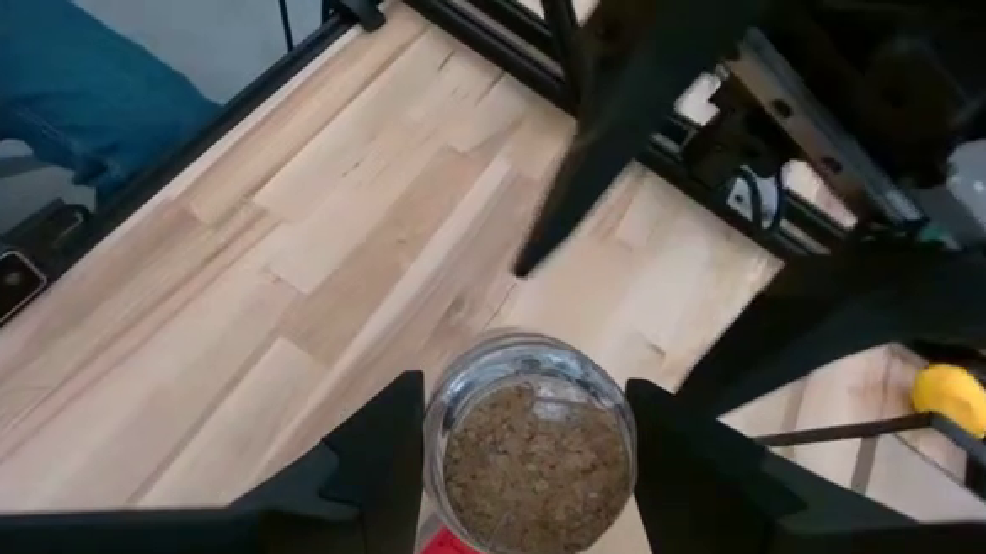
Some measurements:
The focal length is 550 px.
How far off is the small jar from whoever took this picture in centimetres? Round it. Digits only.
9
